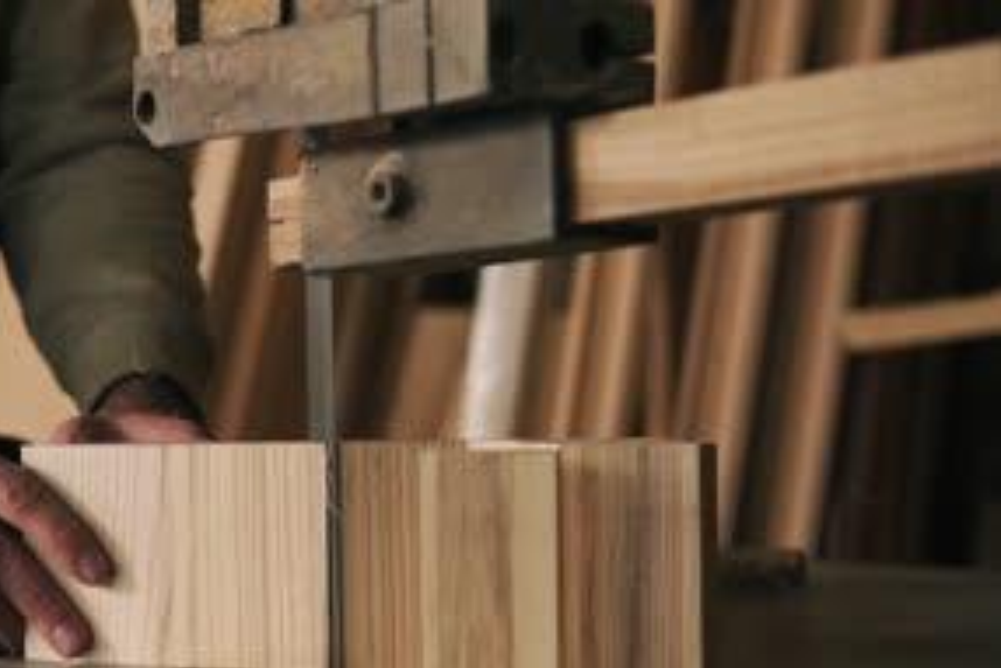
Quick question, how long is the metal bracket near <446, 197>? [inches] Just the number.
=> 6.1
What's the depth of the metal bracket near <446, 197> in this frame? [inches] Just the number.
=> 51.5
